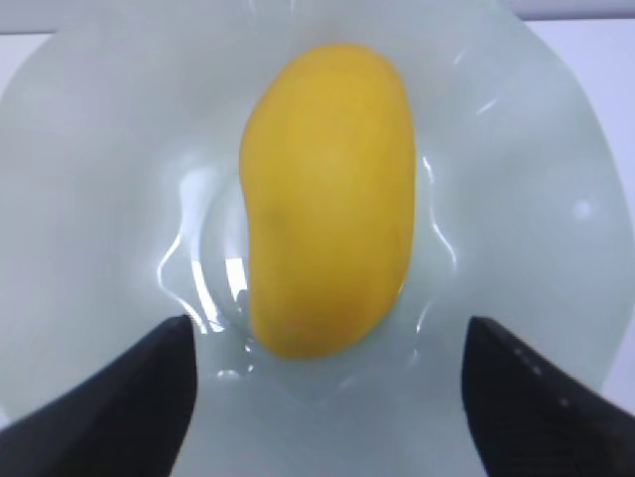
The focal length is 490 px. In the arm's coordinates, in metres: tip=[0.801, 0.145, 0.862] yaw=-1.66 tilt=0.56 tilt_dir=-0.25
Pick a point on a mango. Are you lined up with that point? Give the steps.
Mango: pixel (327, 200)
Spot straight below the gripper: (313, 350)
Gap right in the picture ~ 0.002 m
Gap up in the picture ~ 0.047 m
Picture right, in the arm's axes = (cos(yaw), sin(yaw)) = (cos(-1.66), sin(-1.66)) = (-0.089, -0.996)
Picture up, in the arm's axes = (-sin(yaw), cos(yaw)) = (0.996, -0.089)
Move = gap right * picture right + gap up * picture up = 0.002 * (-0.089, -0.996) + 0.047 * (0.996, -0.089) = (0.047, -0.006) m
Goal = tip + move = (0.801, 0.145) + (0.047, -0.006) = (0.848, 0.139) m
Length of the move = sqrt(0.047**2 + (-0.006)**2) = 0.047 m
Lined up (within 0.02 m)? 0.047 >= 0.02, so no
